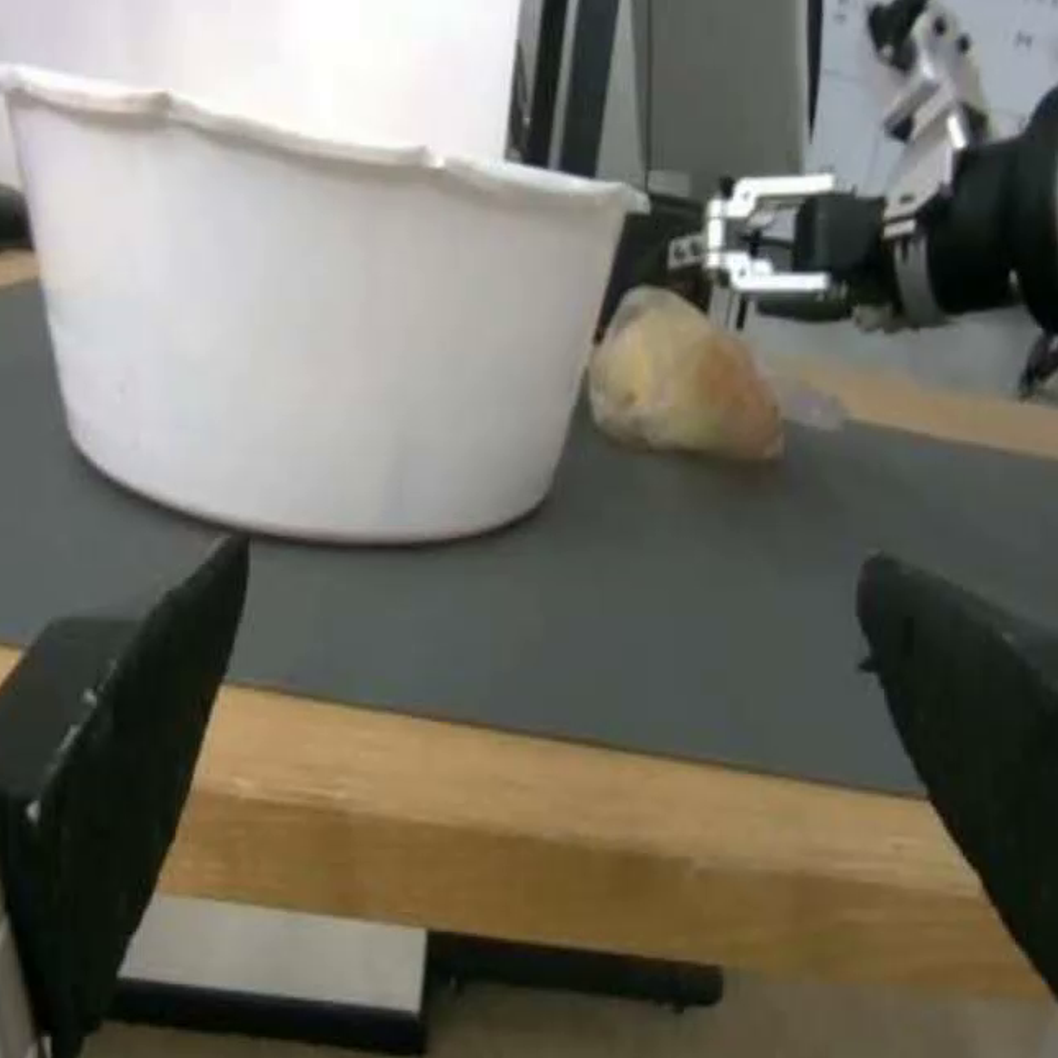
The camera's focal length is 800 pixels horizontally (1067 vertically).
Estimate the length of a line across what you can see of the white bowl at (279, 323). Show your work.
Physical span ≈ 18.3 cm
Edge pixels: (41, 275), (577, 385)
Span in the image = √((577 - 41)² + (385 - 275)²) = 547 px
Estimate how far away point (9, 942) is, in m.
0.077
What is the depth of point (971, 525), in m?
0.412
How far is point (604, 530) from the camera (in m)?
0.328
